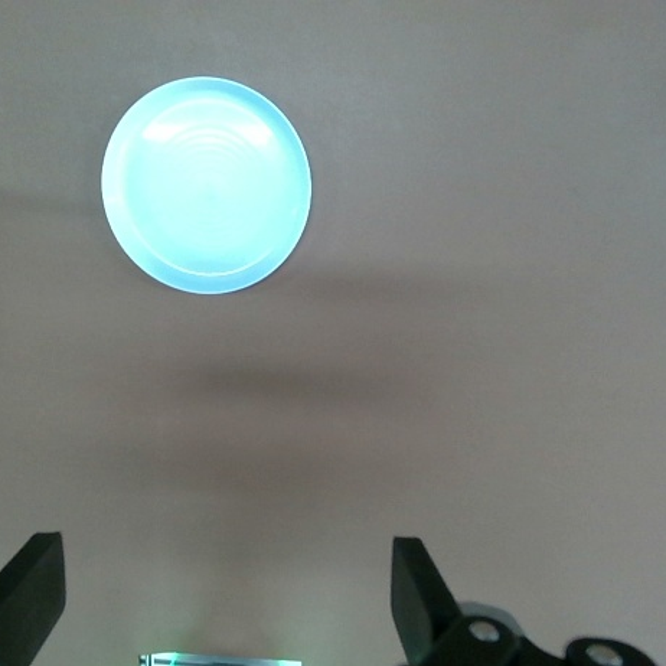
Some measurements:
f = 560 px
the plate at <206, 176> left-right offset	0.043 metres left
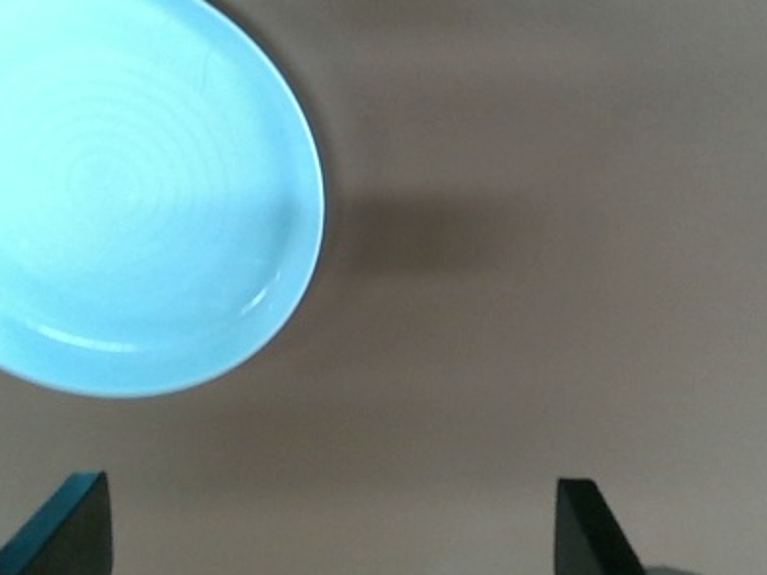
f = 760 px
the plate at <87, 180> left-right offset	0.114 metres left
